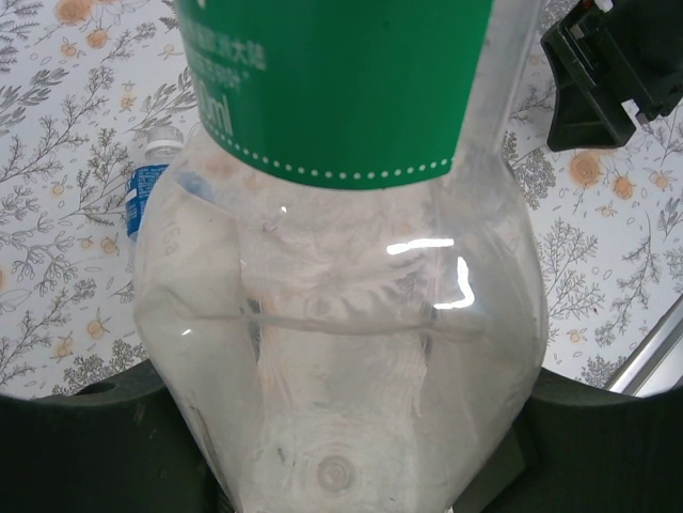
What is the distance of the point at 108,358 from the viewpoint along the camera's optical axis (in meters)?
0.34

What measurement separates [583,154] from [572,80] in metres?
0.10

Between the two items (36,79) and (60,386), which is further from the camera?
(36,79)

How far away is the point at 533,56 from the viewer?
397mm

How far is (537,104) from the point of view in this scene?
1.283 ft

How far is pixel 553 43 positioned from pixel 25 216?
434 millimetres

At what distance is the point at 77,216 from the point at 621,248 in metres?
0.48

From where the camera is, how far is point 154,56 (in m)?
0.38

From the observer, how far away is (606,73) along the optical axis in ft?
0.95

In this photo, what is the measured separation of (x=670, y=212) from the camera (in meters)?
0.38

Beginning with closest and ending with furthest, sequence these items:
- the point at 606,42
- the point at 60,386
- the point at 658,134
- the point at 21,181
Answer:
1. the point at 606,42
2. the point at 60,386
3. the point at 21,181
4. the point at 658,134

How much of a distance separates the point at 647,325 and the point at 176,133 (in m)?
0.44

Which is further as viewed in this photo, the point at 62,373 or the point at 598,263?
the point at 598,263

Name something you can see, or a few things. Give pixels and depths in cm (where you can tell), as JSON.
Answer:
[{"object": "green-labelled bottle", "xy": [342, 322]}, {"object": "blue-labelled bottle", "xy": [137, 204], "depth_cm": 29.8}]

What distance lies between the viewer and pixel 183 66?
381mm

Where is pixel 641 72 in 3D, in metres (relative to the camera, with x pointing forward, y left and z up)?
(0.275, -0.202, 0.123)

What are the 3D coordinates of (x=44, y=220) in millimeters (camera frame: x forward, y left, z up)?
(351, 249, 31)

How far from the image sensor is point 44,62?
37.5 centimetres
